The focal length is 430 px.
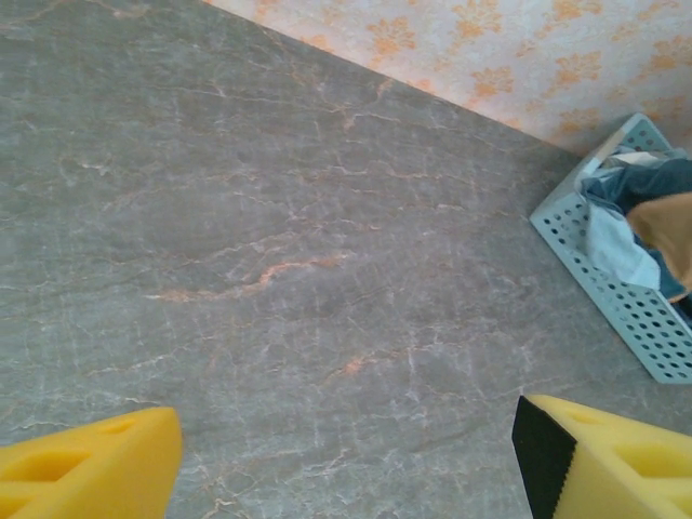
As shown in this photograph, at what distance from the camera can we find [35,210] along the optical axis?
0.326 metres

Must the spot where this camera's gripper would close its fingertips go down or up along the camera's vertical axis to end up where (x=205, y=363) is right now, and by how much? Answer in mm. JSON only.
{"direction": "down", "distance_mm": 48}

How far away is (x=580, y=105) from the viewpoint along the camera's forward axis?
53.9cm

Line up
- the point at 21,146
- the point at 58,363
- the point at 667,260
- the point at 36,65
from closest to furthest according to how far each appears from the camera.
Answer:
the point at 58,363
the point at 21,146
the point at 36,65
the point at 667,260

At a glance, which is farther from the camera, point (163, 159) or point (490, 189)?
point (490, 189)

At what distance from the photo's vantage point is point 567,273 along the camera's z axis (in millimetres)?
528

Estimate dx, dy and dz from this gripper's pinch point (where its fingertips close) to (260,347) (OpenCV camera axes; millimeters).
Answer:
(-70, 39, 267)

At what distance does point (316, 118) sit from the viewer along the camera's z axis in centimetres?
45.1

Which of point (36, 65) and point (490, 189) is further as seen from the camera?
point (490, 189)

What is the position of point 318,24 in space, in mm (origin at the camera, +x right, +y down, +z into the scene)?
(-25, -261, 467)

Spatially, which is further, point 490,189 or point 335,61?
point 490,189

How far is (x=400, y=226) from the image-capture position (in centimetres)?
45.2

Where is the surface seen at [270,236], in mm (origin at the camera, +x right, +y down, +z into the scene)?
(-64, -22, 393)

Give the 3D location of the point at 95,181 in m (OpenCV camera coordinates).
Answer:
(-0.202, -0.066, 0.349)

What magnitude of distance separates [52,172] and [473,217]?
416 mm

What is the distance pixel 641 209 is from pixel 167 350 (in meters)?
0.526

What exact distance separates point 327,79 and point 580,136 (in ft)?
1.209

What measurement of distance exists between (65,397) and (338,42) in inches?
17.12

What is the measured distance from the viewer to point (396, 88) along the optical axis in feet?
1.668

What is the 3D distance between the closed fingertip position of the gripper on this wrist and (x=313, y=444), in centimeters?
28.8

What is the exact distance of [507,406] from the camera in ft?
1.437

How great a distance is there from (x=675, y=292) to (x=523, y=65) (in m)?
0.302

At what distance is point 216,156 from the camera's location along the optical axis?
39.6 cm

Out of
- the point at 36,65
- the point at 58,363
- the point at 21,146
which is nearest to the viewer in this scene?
the point at 58,363

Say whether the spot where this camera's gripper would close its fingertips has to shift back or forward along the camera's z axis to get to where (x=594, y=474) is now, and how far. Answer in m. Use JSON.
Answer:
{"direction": "back", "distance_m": 0.028}

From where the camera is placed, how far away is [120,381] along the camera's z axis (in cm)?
31.5

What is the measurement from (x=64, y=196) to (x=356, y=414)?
303 mm
